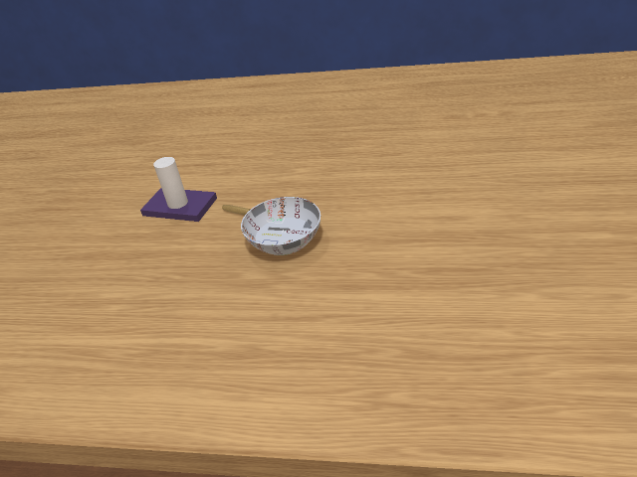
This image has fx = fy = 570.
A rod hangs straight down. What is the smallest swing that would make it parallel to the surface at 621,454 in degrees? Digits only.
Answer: 90
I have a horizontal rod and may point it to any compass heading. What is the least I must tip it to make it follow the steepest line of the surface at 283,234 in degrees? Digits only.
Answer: 0
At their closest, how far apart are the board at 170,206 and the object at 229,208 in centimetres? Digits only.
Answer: 1.7
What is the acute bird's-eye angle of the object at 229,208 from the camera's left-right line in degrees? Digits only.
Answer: 27
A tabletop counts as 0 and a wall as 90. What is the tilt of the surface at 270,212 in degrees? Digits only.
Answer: 60
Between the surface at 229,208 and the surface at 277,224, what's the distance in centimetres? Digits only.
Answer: 6.2
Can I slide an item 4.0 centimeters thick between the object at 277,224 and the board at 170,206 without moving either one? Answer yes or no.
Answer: yes
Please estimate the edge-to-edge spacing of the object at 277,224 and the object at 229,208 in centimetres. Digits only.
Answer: 1.5
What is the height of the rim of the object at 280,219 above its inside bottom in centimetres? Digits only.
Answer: 1.8
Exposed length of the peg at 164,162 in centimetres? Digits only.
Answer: 5.0
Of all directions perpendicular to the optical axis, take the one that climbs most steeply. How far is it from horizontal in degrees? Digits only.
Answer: 52
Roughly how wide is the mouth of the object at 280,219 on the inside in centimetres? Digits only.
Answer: 7.2
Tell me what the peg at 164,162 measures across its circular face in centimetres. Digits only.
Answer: 2.1
